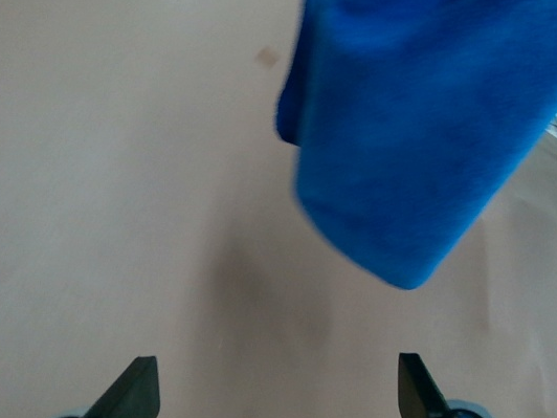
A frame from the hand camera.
**Question:** Robot, how far forward along the tool axis is the towel near (436, 64) from your fingertips (centimetres)? Answer in JSON.
**Answer:** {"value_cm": 3.7}

**Question:** How far should the fingers shift up or down, in the wrist frame, to be in line with the towel near (436, 64) (centimetres)? Answer in JSON. Use signs: + is up.
**Answer:** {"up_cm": 12.8}

**Question:** The gripper must shift which way to line up with the towel near (436, 64), left or right? Answer in JSON.
**Answer:** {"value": "right"}

